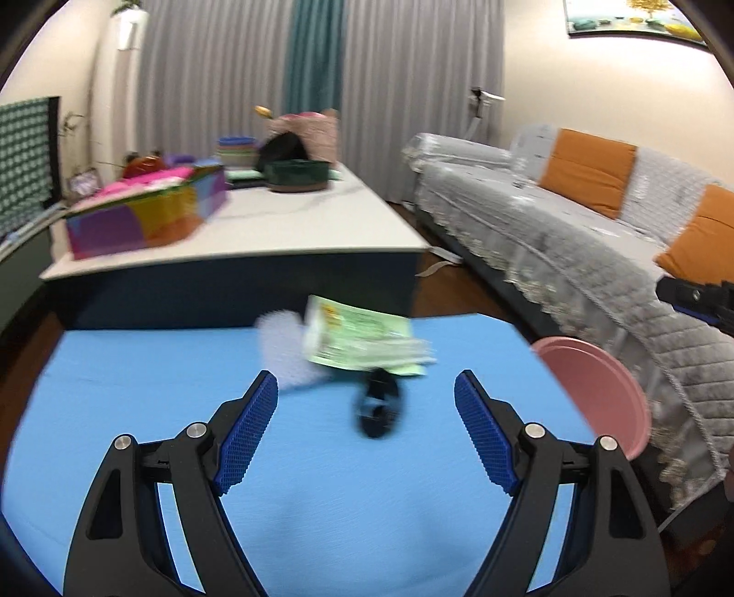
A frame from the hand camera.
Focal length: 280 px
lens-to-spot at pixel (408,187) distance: 213.1 cm
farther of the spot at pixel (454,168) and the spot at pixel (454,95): the spot at pixel (454,95)
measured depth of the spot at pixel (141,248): 27.8 cm
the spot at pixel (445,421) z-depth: 23.8 cm
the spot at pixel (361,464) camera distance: 19.9 cm
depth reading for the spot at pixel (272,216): 39.3 cm
